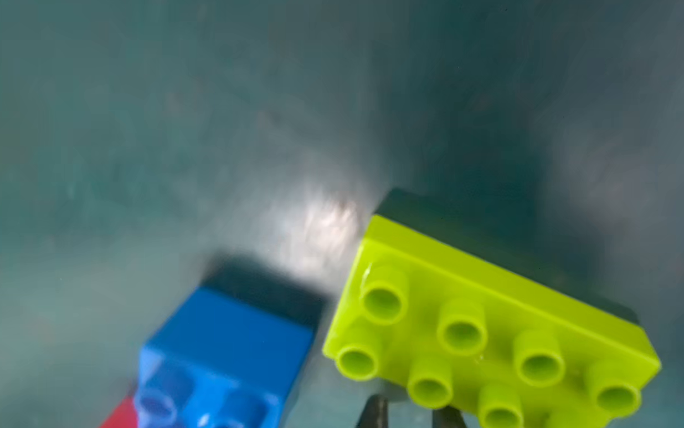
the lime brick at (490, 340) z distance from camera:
7 cm
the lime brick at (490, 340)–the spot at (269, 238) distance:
5 cm
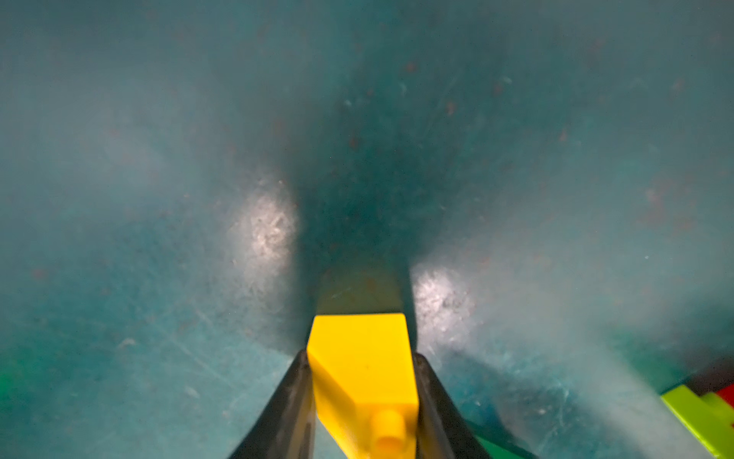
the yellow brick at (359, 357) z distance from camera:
8 cm
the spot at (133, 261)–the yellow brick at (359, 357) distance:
8 cm
